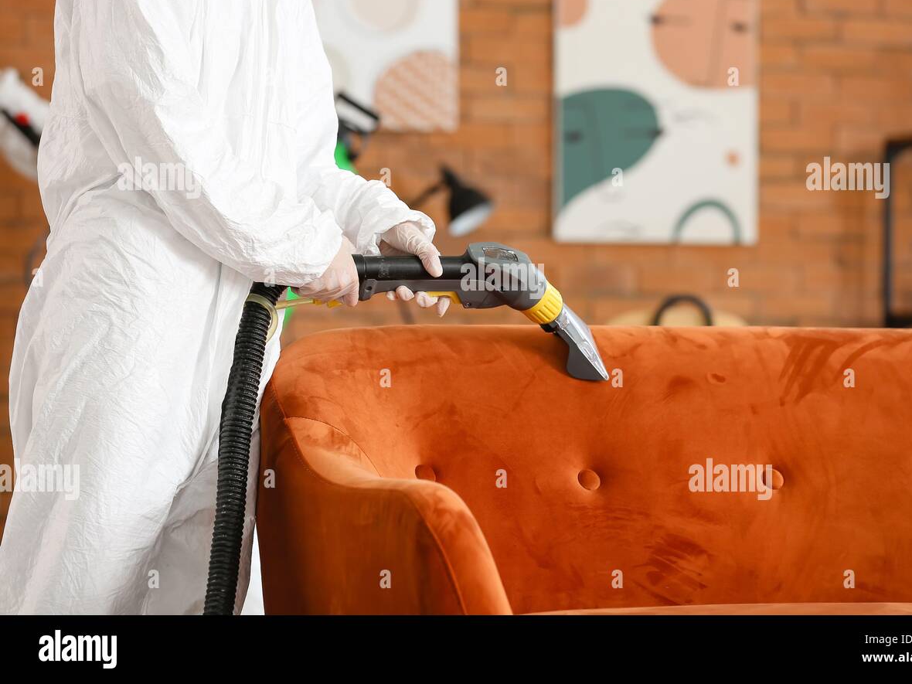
what depth is the white glove @ [421, 249] at
Report lengths in cm. No need to be exact. ~244 cm
Set the gripper width for the white glove @ [421, 249]: how wide is it (cm)? No need to be exact. ~10 cm
Before I do anything, I need to know how wide the vacuum extractor nozzle is. Report lengths in cm. No need to be exact. ~10 cm
Let's figure out how wide the black desk lamp @ [458, 202] is. Report lengths in cm. No need to be exact. ~18 cm
How far should the jaws open to grab the black ribbed vacuum hose (cm)? No need to be exact. ~4 cm
What's the distance to the vacuum extractor nozzle from the camera position (cm)? No need to be exact. ~240 cm
